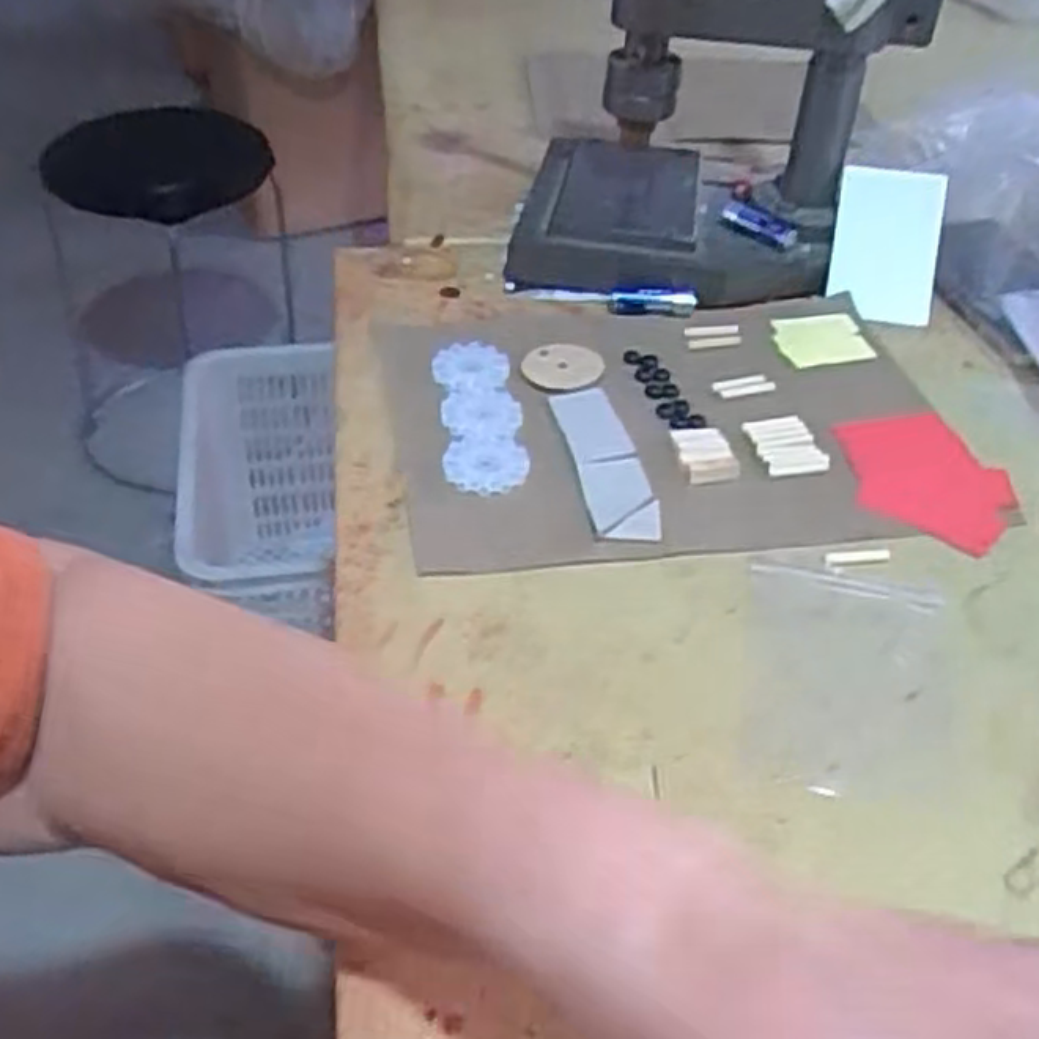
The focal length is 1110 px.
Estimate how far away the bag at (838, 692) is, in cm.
43.1
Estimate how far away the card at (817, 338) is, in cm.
62.4
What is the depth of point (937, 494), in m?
0.525
